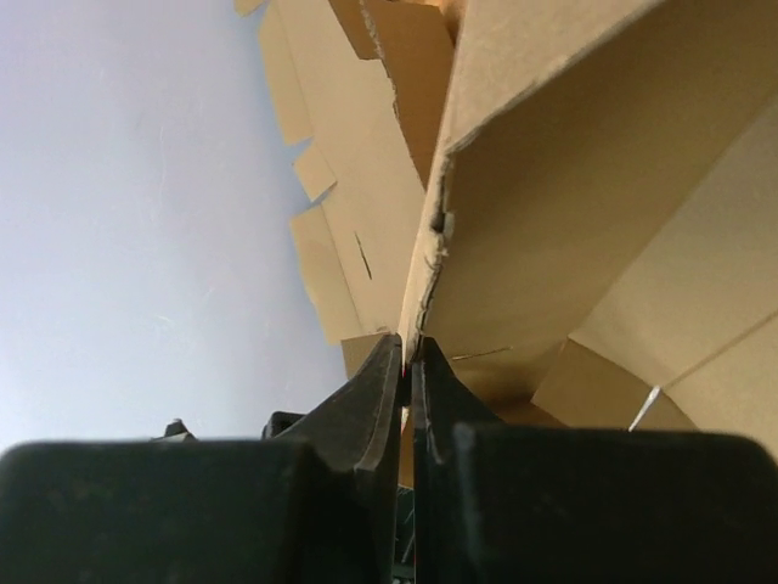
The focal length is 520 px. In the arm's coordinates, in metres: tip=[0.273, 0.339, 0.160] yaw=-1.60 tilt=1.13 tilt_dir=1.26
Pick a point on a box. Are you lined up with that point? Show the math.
Box: at (670, 230)
Spot straight below the gripper: (732, 235)
Error right in the image ≈ -0.026 m
Error up in the image ≈ -0.010 m
Image right, in the arm's axes = (cos(yaw), sin(yaw)) = (cos(-1.60), sin(-1.60)) = (-0.029, -1.000)
Image up, in the arm's axes = (-sin(yaw), cos(yaw)) = (1.000, -0.029)
Move = error right × image right + error up × image up = -0.026 × (-0.029, -1.000) + (-0.010) × (1.000, -0.029) = (-0.009, 0.026) m
Target = tip + move = (0.273, 0.339) + (-0.009, 0.026) = (0.264, 0.365) m
Distance to move = √((-0.009)² + 0.026²) = 0.028 m
Lined up (within 0.02 m)? 0.028 ≥ 0.02, so no
